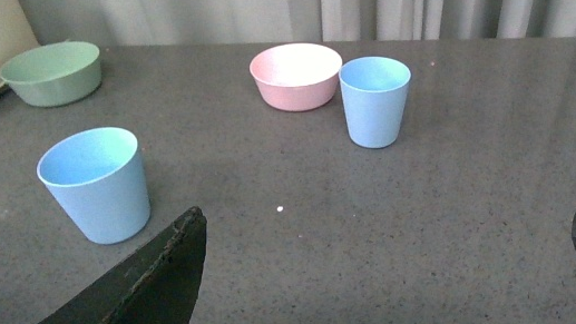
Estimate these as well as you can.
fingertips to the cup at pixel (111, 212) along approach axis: 0.202m
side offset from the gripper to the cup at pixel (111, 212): Left by 0.208m
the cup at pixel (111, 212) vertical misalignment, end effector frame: Down by 0.182m
